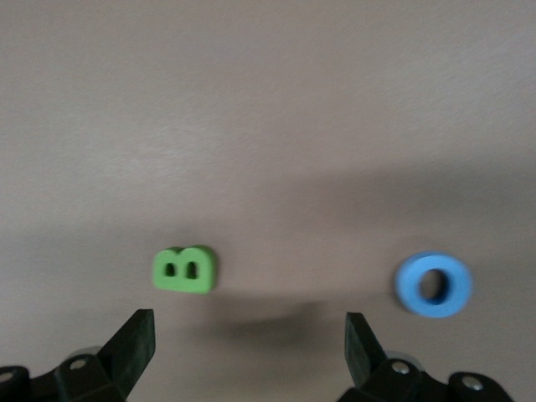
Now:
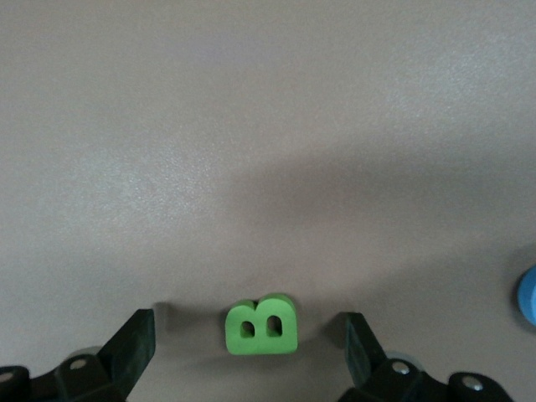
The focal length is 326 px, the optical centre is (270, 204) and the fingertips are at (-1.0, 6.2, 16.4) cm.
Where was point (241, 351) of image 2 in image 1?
[164, 286]
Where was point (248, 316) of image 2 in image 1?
[172, 259]
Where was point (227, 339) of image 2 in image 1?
[153, 275]
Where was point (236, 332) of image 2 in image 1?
[161, 271]
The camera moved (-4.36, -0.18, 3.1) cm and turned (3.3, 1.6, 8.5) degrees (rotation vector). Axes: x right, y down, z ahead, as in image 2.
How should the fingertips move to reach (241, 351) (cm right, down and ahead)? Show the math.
In image 1: (164, 286)
Lens distortion: small
Without the rotation = (164, 286) rotated by (-3.3, -1.6, -8.5) degrees = (167, 323)
Shift in x = 167 − 241 = -74 px
Pixels from centre = 167 − 270 = -103 px
Depth = (focal length × move right − pixels from centre × move ahead) / shift = (326 × (-4.36) − (-103) × 3.1) / (-74) = (-1421.36 − (-319.3)) / (-74) = -1102.06 / (-74) = 14.9 cm
Right of the camera = (x − centre x) × depth / focal length = (241 − 270) × 14.9 / 326 = -1.3 cm
Down from the camera = (y − centre y) × depth / focal length = (351 − 204) × 14.9 / 326 = 6.7 cm
Offset = (right, down, depth) − fingertips = (-1.3, 6.7, 14.9) − (-1.0, 6.2, 16.4) = (-0.3, 0.5, -1.5) cm
Would closing now pinch that exact spot? yes
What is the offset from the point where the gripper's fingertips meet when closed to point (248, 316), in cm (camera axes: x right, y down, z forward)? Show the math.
In image 1: (172, 259)
Lens distortion: small
Without the rotation = (172, 259) rotated by (-3.3, -1.6, -8.5) degrees = (172, 294)
Shift in x = 172 − 248 = -76 px
Pixels from centre = 172 − 270 = -98 px
Depth = (focal length × move right − pixels from centre × move ahead) / shift = (326 × (-4.36) − (-98) × 3.1) / (-76) = (-1421.36 − (-303.8)) / (-76) = -1117.56 / (-76) = 14.7 cm
Right of the camera = (x − centre x) × depth / focal length = (248 − 270) × 14.7 / 326 = -1.0 cm
Down from the camera = (y − centre y) × depth / focal length = (316 − 204) × 14.7 / 326 = 5.1 cm
Offset = (right, down, depth) − fingertips = (-1.0, 5.1, 14.7) − (-1.0, 6.2, 16.4) = (0.0, -1.1, -1.7) cm
Would closing now pinch that exact spot? maybe
